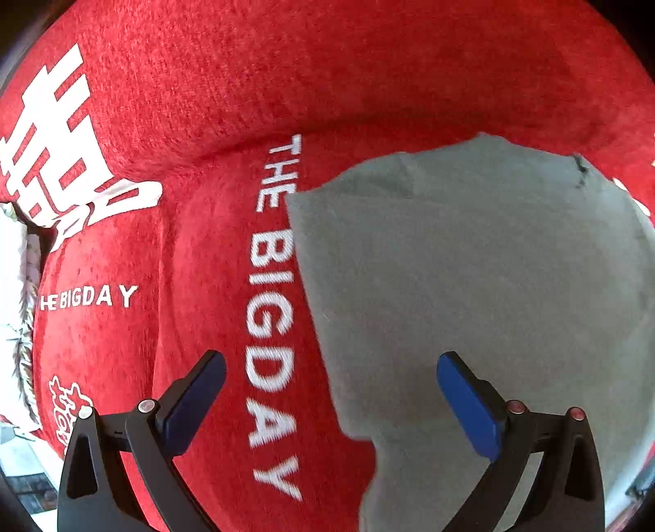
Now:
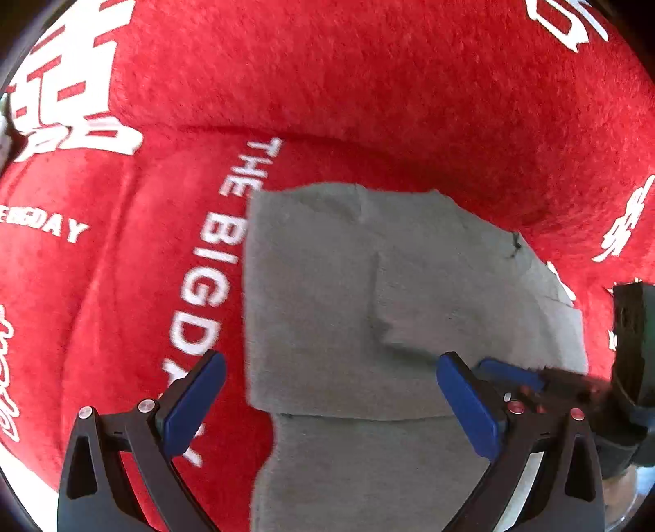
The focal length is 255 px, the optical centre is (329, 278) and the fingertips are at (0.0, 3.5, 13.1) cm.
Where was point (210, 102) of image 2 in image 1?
[207, 127]
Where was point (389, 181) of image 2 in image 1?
[431, 138]
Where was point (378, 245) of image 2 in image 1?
[443, 213]
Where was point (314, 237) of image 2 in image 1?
[370, 226]
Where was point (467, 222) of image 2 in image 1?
[526, 158]
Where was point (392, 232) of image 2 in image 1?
[452, 193]
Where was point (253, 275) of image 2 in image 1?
[312, 289]
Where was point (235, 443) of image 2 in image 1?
[335, 475]
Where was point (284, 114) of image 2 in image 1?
[287, 108]
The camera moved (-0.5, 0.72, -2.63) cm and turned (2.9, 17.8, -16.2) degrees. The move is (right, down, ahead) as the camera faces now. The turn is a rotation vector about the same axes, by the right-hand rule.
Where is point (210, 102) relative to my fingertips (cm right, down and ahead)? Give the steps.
Same point in image 1: (207, 127)
Lens distortion: too large to triangulate
Depth ~ 16.3 cm
Right of the camera ~ -10.3 cm
Down from the camera ~ -15.2 cm
From the fingertips = (right, down, depth) - fingertips = (-10.3, -15.2, 16.3) - (0.0, 3.5, 13.1) = (-10.3, -18.7, 3.2) cm
Between the fingers? no
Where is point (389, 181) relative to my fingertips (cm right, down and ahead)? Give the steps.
Same point in image 1: (431, 138)
Lens distortion: too large to triangulate
Depth ~ 24.6 cm
Right of the camera ~ 6.2 cm
Down from the camera ~ -10.1 cm
From the fingertips = (right, down, depth) - fingertips = (6.2, -10.1, 24.6) - (0.0, 3.5, 13.1) = (6.2, -13.6, 11.5) cm
Between the fingers? no
